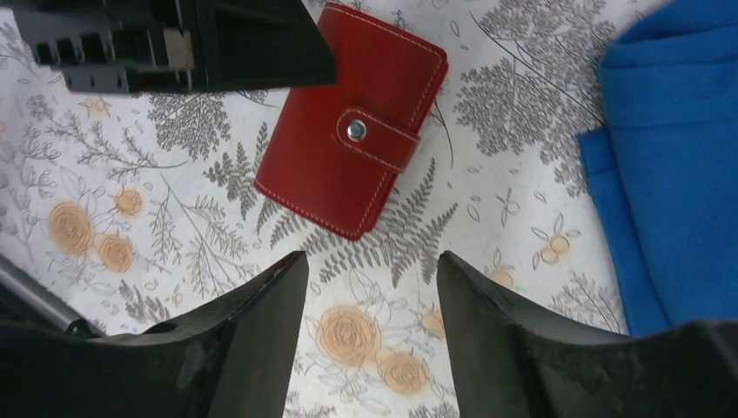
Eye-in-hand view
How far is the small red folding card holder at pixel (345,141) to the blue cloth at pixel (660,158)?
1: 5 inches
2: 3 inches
1
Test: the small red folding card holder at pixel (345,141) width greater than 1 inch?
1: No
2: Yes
2
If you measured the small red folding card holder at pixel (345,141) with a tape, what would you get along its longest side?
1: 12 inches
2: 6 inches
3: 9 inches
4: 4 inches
4
